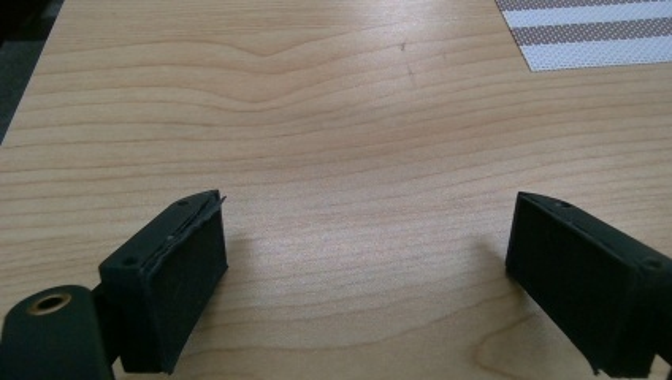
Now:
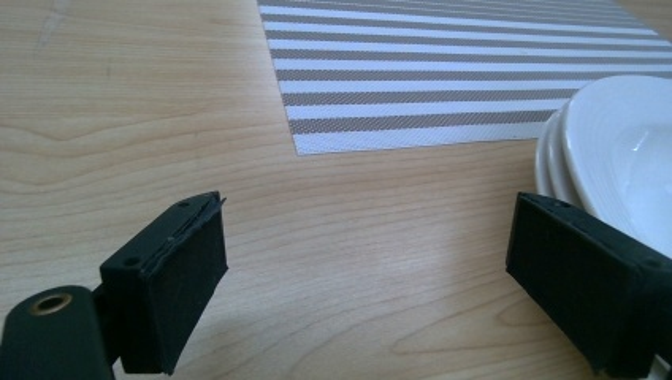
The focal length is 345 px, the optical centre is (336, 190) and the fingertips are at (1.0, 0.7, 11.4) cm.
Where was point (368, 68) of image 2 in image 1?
out of view
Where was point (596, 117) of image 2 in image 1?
out of view
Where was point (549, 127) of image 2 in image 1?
out of view
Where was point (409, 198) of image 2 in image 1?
out of view
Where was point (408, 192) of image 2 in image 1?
out of view
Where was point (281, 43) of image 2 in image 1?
out of view
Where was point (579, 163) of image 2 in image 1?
out of view
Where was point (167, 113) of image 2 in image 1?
[365, 23]
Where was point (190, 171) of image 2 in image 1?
[407, 90]
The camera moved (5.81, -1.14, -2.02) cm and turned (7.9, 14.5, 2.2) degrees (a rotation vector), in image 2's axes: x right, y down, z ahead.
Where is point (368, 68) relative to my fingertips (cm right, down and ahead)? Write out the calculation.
Match in image 1: out of view, so can't triangulate
Depth by eye: about 23.3 cm
Right of the camera = (x - centre x) * depth / focal length = (368 - 336) * 23.3 / 345 = 2.2 cm
Down from the camera = (y - centre y) * depth / focal length = (68 - 190) * 23.3 / 345 = -8.2 cm
From the fingertips = (right, down, depth) - fingertips = (2.2, -8.2, 23.3) - (1.0, 0.7, 11.4) = (1.2, -8.9, 11.9) cm
If I closed now, would that point be between the fingertips? no
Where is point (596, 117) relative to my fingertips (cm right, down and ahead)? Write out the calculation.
Match in image 1: out of view, so can't triangulate
Depth by eye: about 15.9 cm
Right of the camera = (x - centre x) * depth / focal length = (596 - 336) * 15.9 / 345 = 12.0 cm
Down from the camera = (y - centre y) * depth / focal length = (117 - 190) * 15.9 / 345 = -3.4 cm
From the fingertips = (right, down, depth) - fingertips = (12.0, -3.4, 15.9) - (1.0, 0.7, 11.4) = (11.0, -4.1, 4.5) cm
If I closed now, would that point be between the fingertips? no
